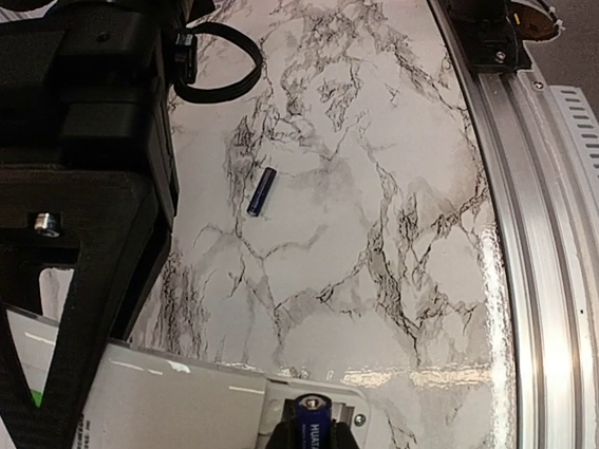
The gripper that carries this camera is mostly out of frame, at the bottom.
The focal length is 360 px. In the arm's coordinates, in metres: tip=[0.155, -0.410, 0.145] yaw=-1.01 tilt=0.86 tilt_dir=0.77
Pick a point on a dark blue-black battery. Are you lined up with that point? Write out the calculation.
Dark blue-black battery: at (313, 436)
Going straight down, the gripper lands at: (312, 437)
Offset right in the image ≈ 0.003 m
Offset up in the image ≈ 0.001 m
Image right, in the arm's axes = (cos(yaw), sin(yaw)) = (cos(-1.01), sin(-1.01)) = (0.532, -0.847)
Image up, in the arm's axes = (-sin(yaw), cos(yaw)) = (0.847, 0.532)
Move = offset right × image right + offset up × image up = 0.003 × (0.532, -0.847) + 0.001 × (0.847, 0.532) = (0.002, -0.002) m
Target = tip + move = (0.155, -0.410) + (0.002, -0.002) = (0.157, -0.412) m
Length of the move = √(0.002² + (-0.002)²) = 0.003 m
Lined up (within 0.02 m)? 0.003 < 0.02, so yes
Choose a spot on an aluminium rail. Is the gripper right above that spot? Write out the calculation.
Aluminium rail: at (556, 257)
Going straight down, the gripper lands at: (312, 437)
Offset right in the image ≈ 0.149 m
Offset up in the image ≈ 0.093 m
Image right, in the arm's axes = (cos(yaw), sin(yaw)) = (cos(-1.01), sin(-1.01)) = (0.532, -0.847)
Image up, in the arm's axes = (-sin(yaw), cos(yaw)) = (0.847, 0.532)
Move = offset right × image right + offset up × image up = 0.149 × (0.532, -0.847) + 0.093 × (0.847, 0.532) = (0.158, -0.077) m
Target = tip + move = (0.155, -0.410) + (0.158, -0.077) = (0.313, -0.487) m
Length of the move = √(0.158² + (-0.077)²) = 0.176 m
Lined up (within 0.02 m)? 0.176 ≥ 0.02, so no
